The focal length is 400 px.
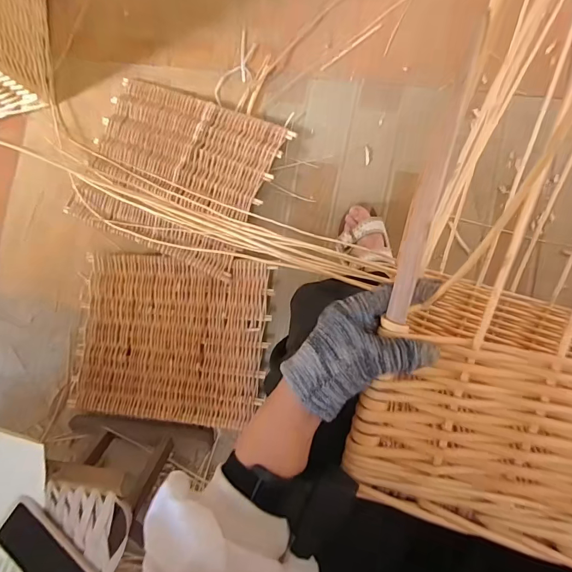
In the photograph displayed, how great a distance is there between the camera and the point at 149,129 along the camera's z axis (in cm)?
91.7

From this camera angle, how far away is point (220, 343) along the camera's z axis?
824 mm

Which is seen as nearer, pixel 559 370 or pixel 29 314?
pixel 559 370

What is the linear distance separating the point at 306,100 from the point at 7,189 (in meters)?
0.729

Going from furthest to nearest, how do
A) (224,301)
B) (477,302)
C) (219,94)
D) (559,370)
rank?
(219,94) → (224,301) → (477,302) → (559,370)

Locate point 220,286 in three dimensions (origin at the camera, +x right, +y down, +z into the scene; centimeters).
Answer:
(-13.3, 0.4, 83.5)

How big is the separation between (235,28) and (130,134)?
12.58 inches

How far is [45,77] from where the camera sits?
0.987 m

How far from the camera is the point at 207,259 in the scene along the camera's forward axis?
2.761ft

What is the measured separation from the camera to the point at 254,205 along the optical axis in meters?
0.842

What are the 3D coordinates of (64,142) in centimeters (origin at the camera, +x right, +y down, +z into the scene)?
(-49.5, -31.8, 96.0)

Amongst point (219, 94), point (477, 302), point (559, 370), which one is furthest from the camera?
point (219, 94)

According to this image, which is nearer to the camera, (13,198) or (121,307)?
(121,307)

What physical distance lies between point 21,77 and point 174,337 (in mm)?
645

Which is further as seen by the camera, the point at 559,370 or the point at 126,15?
the point at 126,15

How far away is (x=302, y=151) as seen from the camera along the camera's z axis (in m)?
0.867

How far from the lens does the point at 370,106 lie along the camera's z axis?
2.751ft

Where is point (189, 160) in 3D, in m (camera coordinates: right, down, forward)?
(-0.200, -0.259, 0.883)

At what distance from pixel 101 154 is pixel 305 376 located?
849 mm

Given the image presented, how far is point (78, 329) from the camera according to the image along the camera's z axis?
0.897 m

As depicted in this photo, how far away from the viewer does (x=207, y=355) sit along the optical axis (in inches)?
32.58

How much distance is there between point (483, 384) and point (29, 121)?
112.5cm

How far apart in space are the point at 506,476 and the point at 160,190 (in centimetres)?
79.9
